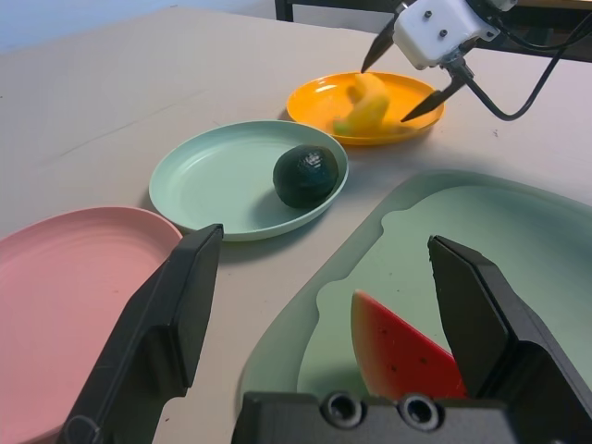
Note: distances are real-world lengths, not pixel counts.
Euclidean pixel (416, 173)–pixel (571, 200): 14 cm
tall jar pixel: not visible
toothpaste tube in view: no
